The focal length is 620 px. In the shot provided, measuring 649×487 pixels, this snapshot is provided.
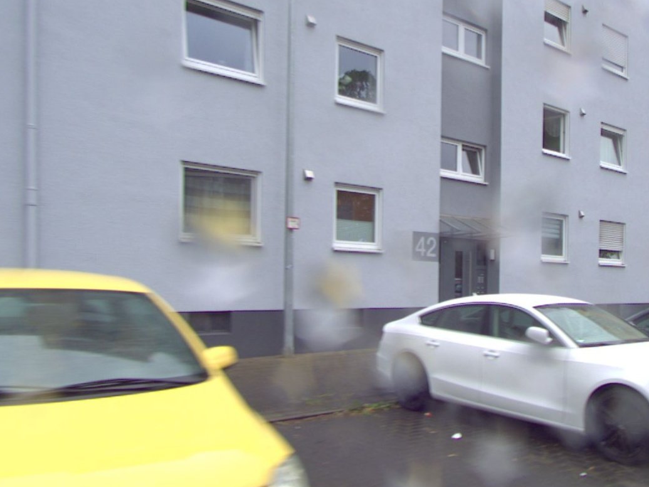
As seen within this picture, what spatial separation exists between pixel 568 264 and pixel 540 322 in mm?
11157

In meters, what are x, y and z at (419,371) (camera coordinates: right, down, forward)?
(1.14, 1.46, 7.27)

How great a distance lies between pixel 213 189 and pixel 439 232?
5.27m

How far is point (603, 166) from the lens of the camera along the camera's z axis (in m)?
17.3

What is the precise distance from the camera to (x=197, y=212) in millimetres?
10787

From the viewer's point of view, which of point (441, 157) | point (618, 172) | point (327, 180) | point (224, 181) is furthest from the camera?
point (618, 172)

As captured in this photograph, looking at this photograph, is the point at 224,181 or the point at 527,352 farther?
the point at 224,181

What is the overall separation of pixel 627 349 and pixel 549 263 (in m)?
10.9

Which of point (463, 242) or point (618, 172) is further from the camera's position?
point (618, 172)

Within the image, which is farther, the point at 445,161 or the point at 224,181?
the point at 445,161

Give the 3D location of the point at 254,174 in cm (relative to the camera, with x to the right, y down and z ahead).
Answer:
(-119, -117, 1125)

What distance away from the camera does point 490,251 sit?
1501 cm

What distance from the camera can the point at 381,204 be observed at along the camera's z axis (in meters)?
12.8

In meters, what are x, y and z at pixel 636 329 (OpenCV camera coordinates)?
(3.42, 0.89, 6.49)

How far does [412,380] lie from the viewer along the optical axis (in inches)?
287

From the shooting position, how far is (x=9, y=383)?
423 centimetres

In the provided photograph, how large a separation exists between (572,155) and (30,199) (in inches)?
518

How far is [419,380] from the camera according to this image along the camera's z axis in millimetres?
7279

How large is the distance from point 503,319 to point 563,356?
49.7 inches

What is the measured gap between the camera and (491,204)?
591 inches

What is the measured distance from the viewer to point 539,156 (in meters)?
15.7

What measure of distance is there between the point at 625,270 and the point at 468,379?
13.6 metres

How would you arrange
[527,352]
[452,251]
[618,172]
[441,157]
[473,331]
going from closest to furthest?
[527,352], [473,331], [452,251], [441,157], [618,172]
